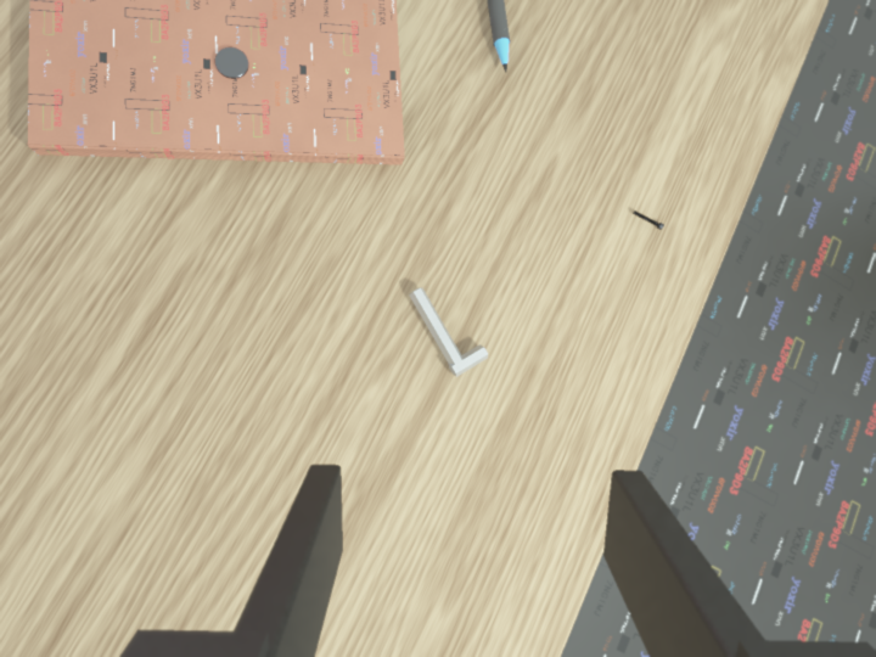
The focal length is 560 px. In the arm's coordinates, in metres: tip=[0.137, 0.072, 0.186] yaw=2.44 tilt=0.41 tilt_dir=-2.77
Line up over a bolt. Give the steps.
Bolt: at (649, 219)
Spot straight below the gripper: (378, 438)
Gap right in the image ≈ 0.177 m
Gap up in the image ≈ 0.146 m
Image right, in the arm's axes = (cos(yaw), sin(yaw)) = (cos(2.44), sin(2.44)) = (-0.764, 0.645)
Image up, in the arm's axes = (-sin(yaw), cos(yaw)) = (-0.645, -0.764)
Move = gap right × image right + gap up × image up = 0.177 × (-0.764, 0.645) + 0.146 × (-0.645, -0.764) = (-0.229, 0.003) m
Goal = tip + move = (0.137, 0.072) + (-0.229, 0.003) = (-0.092, 0.075) m
Distance to move = √((-0.229)² + 0.003²) = 0.229 m
Lined up before the move (within 0.02 m)? 0.229 ≥ 0.02, so no
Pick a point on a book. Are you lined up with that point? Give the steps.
Book: at (195, 111)
Spot straight below the gripper: (378, 438)
Gap right in the image ≈ -0.110 m
Gap up in the image ≈ 0.180 m
Image right, in the arm's axes = (cos(yaw), sin(yaw)) = (cos(2.44), sin(2.44)) = (-0.764, 0.645)
Image up, in the arm's axes = (-sin(yaw), cos(yaw)) = (-0.645, -0.764)
Move = gap right × image right + gap up × image up = -0.110 × (-0.764, 0.645) + 0.180 × (-0.645, -0.764) = (-0.032, -0.208) m
Goal = tip + move = (0.137, 0.072) + (-0.032, -0.208) = (0.105, -0.136) m
Distance to move = √((-0.032)² + (-0.208)²) = 0.210 m
Lined up (within 0.02 m)? 0.210 ≥ 0.02, so no
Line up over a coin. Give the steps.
Coin: at (231, 62)
Spot straight below the gripper: (378, 438)
Gap right in the image ≈ -0.092 m
Gap up in the image ≈ 0.211 m
Image right, in the arm's axes = (cos(yaw), sin(yaw)) = (cos(2.44), sin(2.44)) = (-0.764, 0.645)
Image up, in the arm's axes = (-sin(yaw), cos(yaw)) = (-0.645, -0.764)
Move = gap right × image right + gap up × image up = -0.092 × (-0.764, 0.645) + 0.211 × (-0.645, -0.764) = (-0.066, -0.221) m
Goal = tip + move = (0.137, 0.072) + (-0.066, -0.221) = (0.071, -0.149) m
Distance to move = √((-0.066)² + (-0.221)²) = 0.231 m
Lined up before the move (within 0.02 m)? 0.231 ≥ 0.02, so no
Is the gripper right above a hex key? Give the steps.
Hex key: at (444, 337)
Spot straight below the gripper: (378, 438)
Gap right in the image ≈ 0.036 m
Gap up in the image ≈ 0.059 m
Image right, in the arm's axes = (cos(yaw), sin(yaw)) = (cos(2.44), sin(2.44)) = (-0.764, 0.645)
Image up, in the arm's axes = (-sin(yaw), cos(yaw)) = (-0.645, -0.764)
Move = gap right × image right + gap up × image up = 0.036 × (-0.764, 0.645) + 0.059 × (-0.645, -0.764) = (-0.066, -0.022) m
Goal = tip + move = (0.137, 0.072) + (-0.066, -0.022) = (0.071, 0.050) m
Distance to move = √((-0.066)² + (-0.022)²) = 0.070 m
Lined up (within 0.02 m)? 0.070 ≥ 0.02, so no
